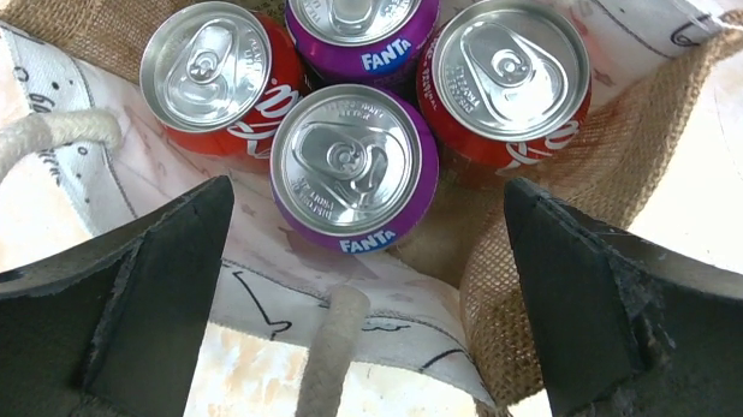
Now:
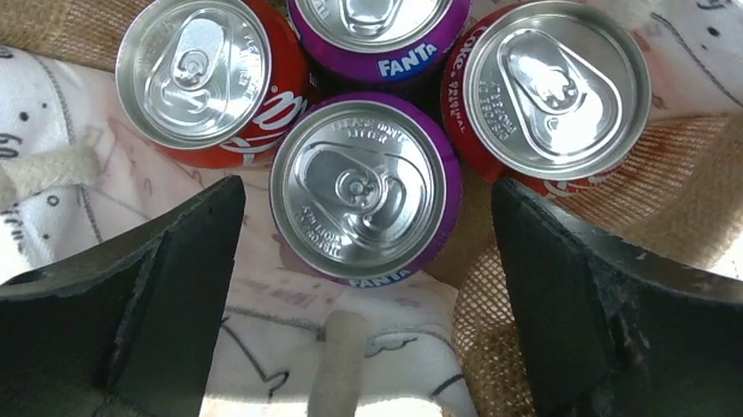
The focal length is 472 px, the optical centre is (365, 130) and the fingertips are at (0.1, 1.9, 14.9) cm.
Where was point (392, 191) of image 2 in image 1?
[375, 159]
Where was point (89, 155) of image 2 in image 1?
[111, 118]
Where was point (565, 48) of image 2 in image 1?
[516, 35]
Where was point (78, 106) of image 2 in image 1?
[99, 91]
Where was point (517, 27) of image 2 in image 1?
[475, 20]
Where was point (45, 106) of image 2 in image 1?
[71, 82]
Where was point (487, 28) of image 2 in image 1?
[450, 22]
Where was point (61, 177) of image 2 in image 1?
[89, 129]
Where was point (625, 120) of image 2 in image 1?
[572, 90]
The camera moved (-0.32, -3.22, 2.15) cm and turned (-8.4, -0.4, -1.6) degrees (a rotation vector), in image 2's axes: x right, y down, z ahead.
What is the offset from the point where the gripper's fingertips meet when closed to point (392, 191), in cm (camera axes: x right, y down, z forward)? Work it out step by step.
Same point in image 1: (375, 159)
Lens distortion: small
Corrected for the turn = (375, 159) rotated by (8.4, 0.4, 1.6) degrees = (378, 90)
Shift in y = 90 − 191 = -101 px
Pixels from centre = 90 − 130 = -40 px
Depth = (focal length × move down − pixels from centre × move ahead) / shift = (472 × (-3.22) − (-40) × 2.15) / (-101) = (-1519.84 − (-86)) / (-101) = -1433.84 / (-101) = 14.2 cm
Right of the camera = (x − centre x) × depth / focal length = (392 − 365) × 14.2 / 472 = 0.8 cm
Down from the camera = (y − centre y) × depth / focal length = (191 − 130) × 14.2 / 472 = 1.8 cm
From the fingertips = (right, down, depth) − fingertips = (0.8, 1.8, 14.2) − (0.1, 1.9, 14.9) = (0.7, -0.1, -0.7) cm
If I closed now, would that point be between the fingertips? yes
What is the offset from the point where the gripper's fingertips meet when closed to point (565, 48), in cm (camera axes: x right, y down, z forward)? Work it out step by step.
Same point in image 1: (516, 35)
Lens distortion: small
Corrected for the turn = (516, 35) rotated by (8.4, 0.4, 1.6) degrees = (530, -35)
Shift in y = -35 − 48 = -83 px
Pixels from centre = -35 − 130 = -165 px
Depth = (focal length × move down − pixels from centre × move ahead) / shift = (472 × (-3.22) − (-165) × 2.15) / (-83) = (-1519.84 − (-354.75)) / (-83) = -1165.09 / (-83) = 14.0 cm
Right of the camera = (x − centre x) × depth / focal length = (565 − 365) × 14.0 / 472 = 5.9 cm
Down from the camera = (y − centre y) × depth / focal length = (48 − 130) × 14.0 / 472 = -2.4 cm
From the fingertips = (right, down, depth) − fingertips = (5.9, -2.4, 14.0) − (0.1, 1.9, 14.9) = (5.8, -4.3, -0.9) cm
If I closed now, would that point be between the fingertips? no
